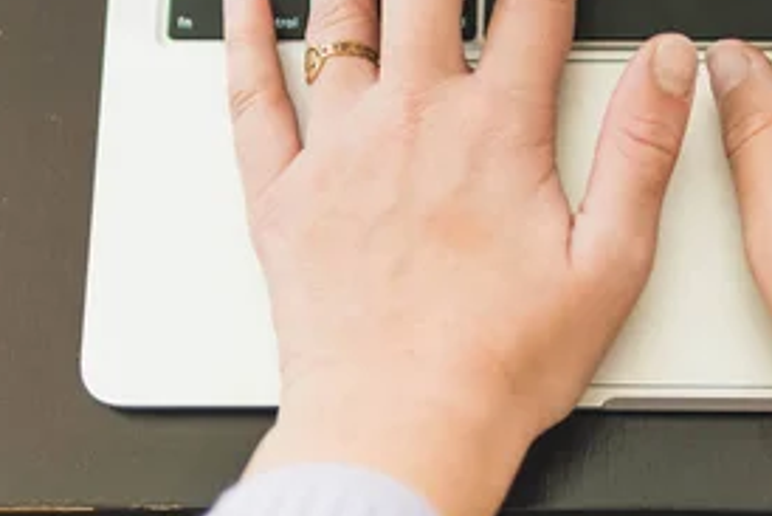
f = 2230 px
pixel x=291, y=458 camera depth: 53 centimeters
3D dist pixel x=257, y=86 to pixel x=753, y=260: 13 centimeters
camera depth of the trackpad at x=688, y=258: 56 centimeters
pixel x=753, y=260 distance from viewpoint: 55 centimeters
